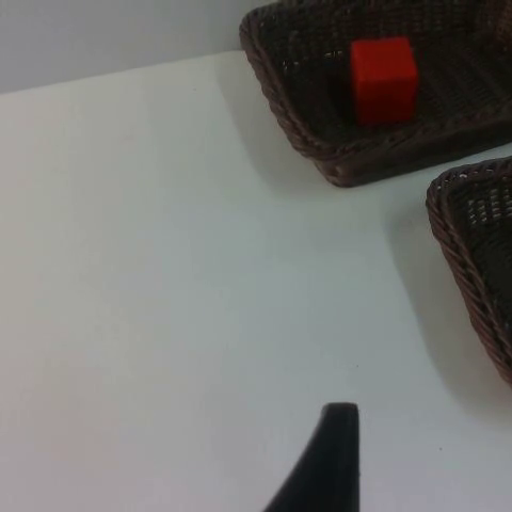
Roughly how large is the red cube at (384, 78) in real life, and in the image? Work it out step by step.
True size ≈ 6.9 cm
Edge pixels: (382, 38), (388, 122)
Apparent size = √((388 − 382)² + (122 − 38)²) = 84 px
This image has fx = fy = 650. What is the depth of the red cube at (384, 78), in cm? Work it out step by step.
Depth = focal length × true size / apparent size = 650 × 6.9 / 84 = 53.4 cm
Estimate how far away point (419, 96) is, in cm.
59.3
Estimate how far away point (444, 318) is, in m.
0.49
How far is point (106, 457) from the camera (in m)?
0.42
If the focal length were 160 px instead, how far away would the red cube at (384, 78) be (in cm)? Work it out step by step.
Depth = focal length × true size / apparent size = 160 × 6.9 / 84 = 13.1 cm
